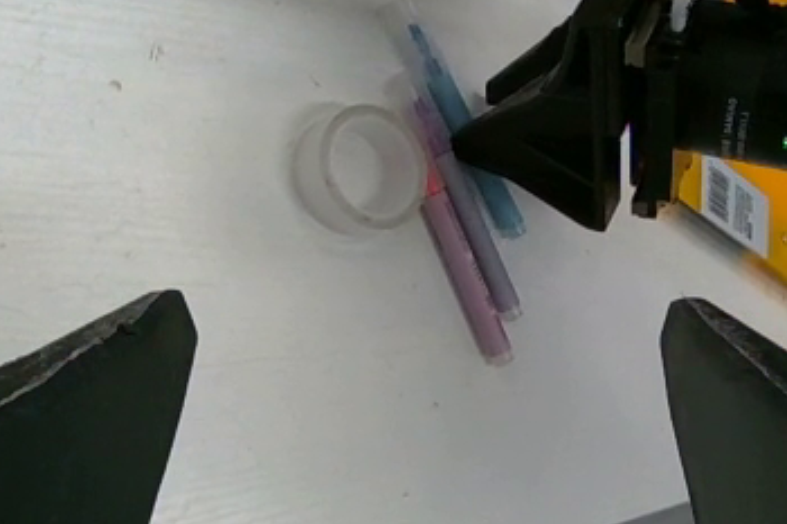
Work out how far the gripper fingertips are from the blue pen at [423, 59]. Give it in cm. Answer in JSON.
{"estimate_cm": 25.5}
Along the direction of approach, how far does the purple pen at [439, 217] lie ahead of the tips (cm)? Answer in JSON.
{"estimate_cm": 15.4}
